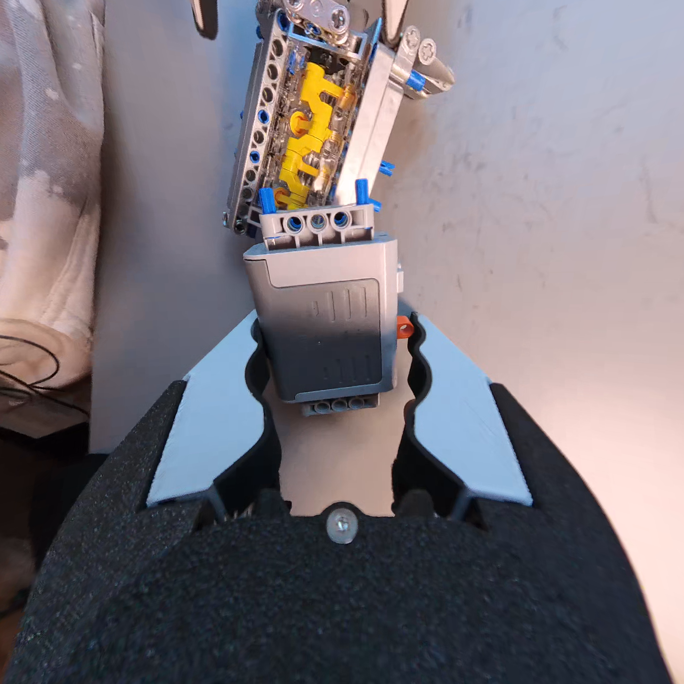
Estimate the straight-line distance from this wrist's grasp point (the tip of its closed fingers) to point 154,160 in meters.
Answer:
0.154

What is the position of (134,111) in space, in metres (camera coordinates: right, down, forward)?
(-0.129, -0.143, 0.178)

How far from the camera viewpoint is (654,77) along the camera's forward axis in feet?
0.414

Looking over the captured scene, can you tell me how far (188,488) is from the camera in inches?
2.41

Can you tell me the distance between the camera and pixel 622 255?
5.28 inches

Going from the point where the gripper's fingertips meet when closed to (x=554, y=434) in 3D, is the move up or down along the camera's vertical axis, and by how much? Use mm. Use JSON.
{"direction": "down", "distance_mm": 62}

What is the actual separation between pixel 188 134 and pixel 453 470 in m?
0.221

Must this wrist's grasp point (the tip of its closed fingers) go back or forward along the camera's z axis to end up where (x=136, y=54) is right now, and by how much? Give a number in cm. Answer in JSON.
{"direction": "forward", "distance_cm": 2.1}

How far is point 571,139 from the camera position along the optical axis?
134 mm

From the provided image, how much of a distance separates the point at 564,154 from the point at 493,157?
3.1 centimetres

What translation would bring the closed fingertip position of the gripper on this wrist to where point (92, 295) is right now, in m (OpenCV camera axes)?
(-0.166, -0.016, 0.038)

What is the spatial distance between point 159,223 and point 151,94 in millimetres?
76

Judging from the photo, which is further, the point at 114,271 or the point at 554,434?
the point at 114,271

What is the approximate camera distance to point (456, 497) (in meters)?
0.063

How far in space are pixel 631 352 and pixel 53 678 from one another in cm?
20.6

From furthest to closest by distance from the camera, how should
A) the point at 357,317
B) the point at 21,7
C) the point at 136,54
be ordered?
the point at 136,54 → the point at 21,7 → the point at 357,317

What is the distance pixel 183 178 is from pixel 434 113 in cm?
14.7

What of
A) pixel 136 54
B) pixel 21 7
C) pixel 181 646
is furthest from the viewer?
pixel 136 54

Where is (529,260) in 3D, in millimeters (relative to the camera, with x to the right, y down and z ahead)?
(93, -40, 142)

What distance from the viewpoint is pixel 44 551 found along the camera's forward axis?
0.201 meters

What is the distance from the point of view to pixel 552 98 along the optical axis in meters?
0.134

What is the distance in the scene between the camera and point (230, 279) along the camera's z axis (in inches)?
6.90

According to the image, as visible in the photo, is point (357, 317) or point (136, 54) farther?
point (136, 54)

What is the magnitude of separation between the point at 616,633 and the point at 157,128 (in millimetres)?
268

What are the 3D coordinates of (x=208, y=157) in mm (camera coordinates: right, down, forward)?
(-80, -110, 171)

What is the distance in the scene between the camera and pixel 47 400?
0.241m

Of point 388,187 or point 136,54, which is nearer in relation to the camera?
point 388,187
